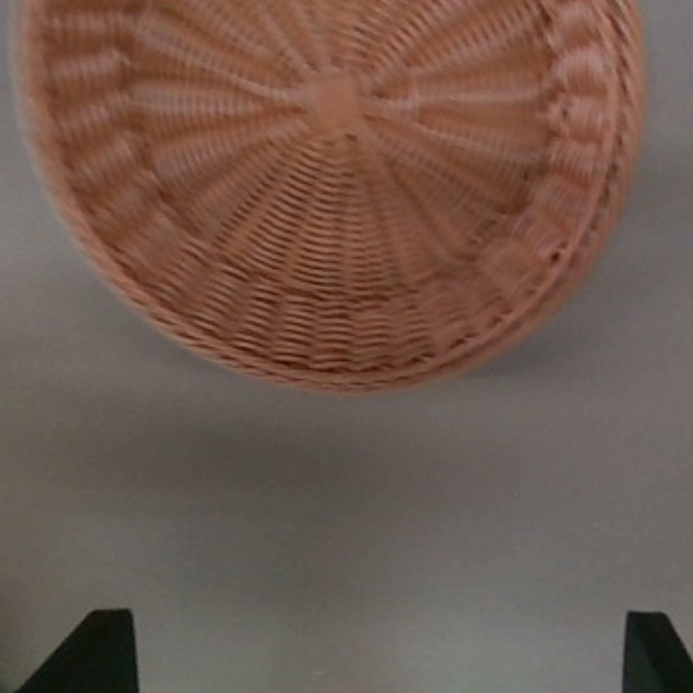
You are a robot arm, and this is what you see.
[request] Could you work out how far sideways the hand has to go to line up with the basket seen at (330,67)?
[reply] left by 4.6 centimeters
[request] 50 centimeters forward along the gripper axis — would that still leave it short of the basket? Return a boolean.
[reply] false
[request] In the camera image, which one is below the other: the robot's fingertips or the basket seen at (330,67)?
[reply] the robot's fingertips
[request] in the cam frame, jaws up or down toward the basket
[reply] up
